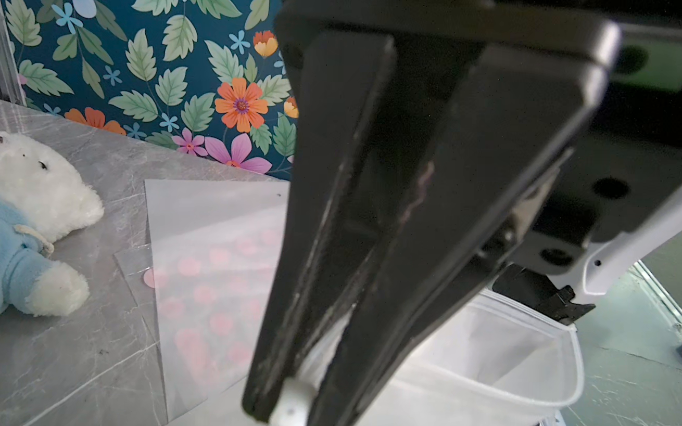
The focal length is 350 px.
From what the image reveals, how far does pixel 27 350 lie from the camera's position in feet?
0.925

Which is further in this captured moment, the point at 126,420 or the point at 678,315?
the point at 678,315

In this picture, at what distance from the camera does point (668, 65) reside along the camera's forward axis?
0.226 ft

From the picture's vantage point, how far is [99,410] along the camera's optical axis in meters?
0.272

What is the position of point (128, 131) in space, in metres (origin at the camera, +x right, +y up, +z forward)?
(-0.382, 0.135, 0.607)

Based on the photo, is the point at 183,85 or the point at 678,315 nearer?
the point at 183,85

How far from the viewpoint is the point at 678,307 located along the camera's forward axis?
2.513 feet

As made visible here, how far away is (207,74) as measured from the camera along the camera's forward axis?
1.843 feet

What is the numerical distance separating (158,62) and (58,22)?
0.456 feet

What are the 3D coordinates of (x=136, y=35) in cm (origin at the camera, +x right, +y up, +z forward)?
(-30.7, 24.7, 51.9)

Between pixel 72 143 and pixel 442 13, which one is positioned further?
pixel 72 143

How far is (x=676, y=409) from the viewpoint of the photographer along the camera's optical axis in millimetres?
553

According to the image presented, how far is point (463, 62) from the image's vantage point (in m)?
0.067

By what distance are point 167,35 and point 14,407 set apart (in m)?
0.482

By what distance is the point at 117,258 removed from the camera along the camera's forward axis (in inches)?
15.06

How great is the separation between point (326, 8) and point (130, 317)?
0.370m

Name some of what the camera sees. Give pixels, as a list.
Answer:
- translucent zip-top bag (449, 391)

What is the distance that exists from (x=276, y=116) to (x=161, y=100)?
19.1 cm
